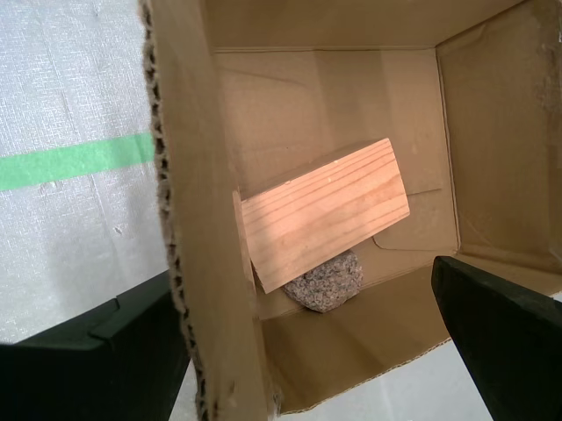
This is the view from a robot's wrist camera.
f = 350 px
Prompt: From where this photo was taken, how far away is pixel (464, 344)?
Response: 9.0 cm.

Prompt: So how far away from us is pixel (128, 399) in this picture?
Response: 6.3 cm.

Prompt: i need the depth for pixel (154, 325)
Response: 7.1 cm.

